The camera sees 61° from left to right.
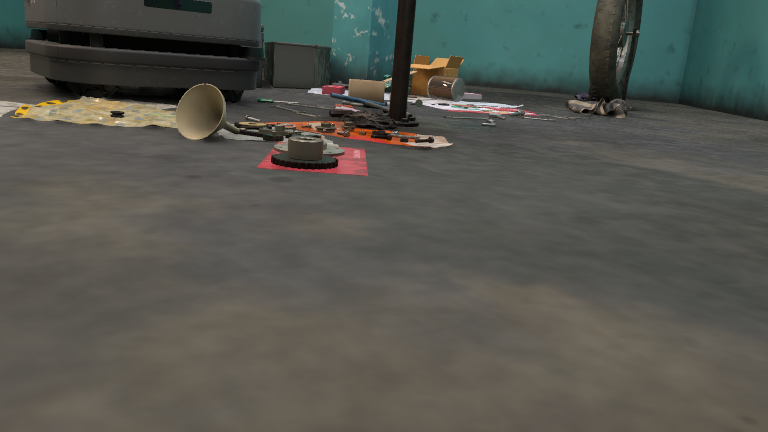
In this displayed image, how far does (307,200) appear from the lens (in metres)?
0.589

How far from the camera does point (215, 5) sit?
53.69 inches

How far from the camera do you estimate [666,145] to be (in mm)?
1364

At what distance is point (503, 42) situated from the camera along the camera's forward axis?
13.478 feet

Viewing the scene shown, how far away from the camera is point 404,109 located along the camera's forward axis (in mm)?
1321

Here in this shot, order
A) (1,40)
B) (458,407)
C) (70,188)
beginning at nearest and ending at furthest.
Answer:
(458,407)
(70,188)
(1,40)

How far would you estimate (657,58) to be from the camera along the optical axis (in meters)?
3.992

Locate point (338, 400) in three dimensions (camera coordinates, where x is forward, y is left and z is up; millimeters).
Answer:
(253, 18, -72)

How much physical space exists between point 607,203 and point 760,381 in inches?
15.95

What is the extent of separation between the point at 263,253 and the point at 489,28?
394.2cm

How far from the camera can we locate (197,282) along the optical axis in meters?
0.365

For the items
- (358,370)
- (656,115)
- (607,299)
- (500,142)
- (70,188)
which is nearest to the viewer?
(358,370)

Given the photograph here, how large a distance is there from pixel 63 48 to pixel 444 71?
5.003ft

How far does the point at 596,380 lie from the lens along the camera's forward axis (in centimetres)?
28.8

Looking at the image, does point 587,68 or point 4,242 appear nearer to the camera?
point 4,242

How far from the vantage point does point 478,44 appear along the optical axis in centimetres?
413.4

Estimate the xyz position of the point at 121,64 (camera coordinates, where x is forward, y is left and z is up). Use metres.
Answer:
(1.286, 0.521, 0.301)

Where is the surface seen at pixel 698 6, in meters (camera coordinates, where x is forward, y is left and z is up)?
(3.856, -1.872, 1.247)

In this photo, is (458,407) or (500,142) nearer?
(458,407)

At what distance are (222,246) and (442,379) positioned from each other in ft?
0.695

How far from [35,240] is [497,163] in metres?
0.633

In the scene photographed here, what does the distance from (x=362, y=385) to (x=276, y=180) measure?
426 mm

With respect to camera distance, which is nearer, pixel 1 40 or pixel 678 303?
pixel 678 303
